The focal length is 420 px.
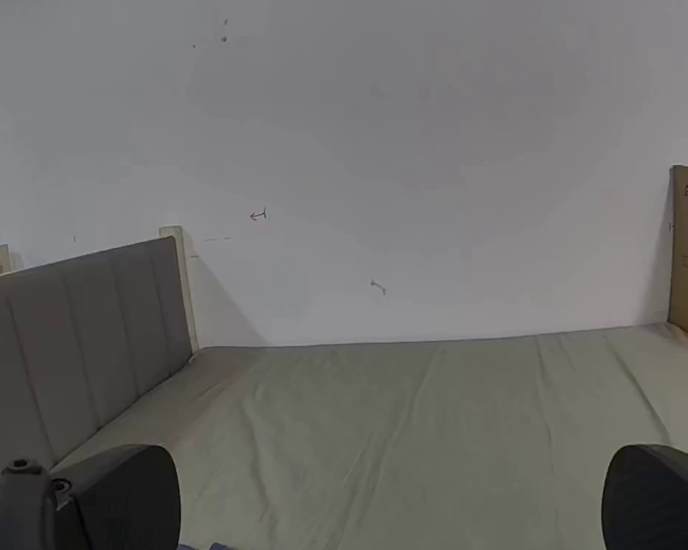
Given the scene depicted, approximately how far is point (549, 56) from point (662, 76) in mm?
386

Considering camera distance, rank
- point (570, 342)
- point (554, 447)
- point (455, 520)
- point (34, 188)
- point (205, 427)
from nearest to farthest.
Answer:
point (455, 520), point (554, 447), point (205, 427), point (570, 342), point (34, 188)

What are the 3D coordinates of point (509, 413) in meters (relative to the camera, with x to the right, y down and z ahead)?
(0.309, 0.267, 0.724)

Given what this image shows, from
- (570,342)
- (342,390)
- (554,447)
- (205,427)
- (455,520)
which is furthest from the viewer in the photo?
(570,342)

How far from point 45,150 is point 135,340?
2.985 ft

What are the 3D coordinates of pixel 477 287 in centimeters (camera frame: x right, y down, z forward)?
(37.4, 3.7, 112.8)

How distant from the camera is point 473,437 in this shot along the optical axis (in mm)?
664

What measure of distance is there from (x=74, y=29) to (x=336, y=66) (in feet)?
3.398

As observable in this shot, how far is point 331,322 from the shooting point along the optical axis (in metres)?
1.207

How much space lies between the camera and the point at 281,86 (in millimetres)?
1100

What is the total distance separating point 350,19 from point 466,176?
55.7 centimetres

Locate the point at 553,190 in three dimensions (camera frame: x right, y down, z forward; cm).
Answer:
(57.9, -23.6, 104.4)

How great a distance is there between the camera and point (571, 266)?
107.6 cm

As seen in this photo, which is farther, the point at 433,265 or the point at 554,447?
the point at 433,265

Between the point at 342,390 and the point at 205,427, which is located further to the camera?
the point at 342,390

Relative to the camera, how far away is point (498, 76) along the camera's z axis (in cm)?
100.5

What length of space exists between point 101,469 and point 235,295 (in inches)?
47.10

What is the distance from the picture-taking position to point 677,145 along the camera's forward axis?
944mm

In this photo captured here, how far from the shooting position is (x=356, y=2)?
40.11 inches

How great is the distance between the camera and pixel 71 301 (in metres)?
0.738

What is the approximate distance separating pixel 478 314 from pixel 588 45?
862 mm

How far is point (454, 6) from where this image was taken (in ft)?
3.213

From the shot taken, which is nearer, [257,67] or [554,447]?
[554,447]
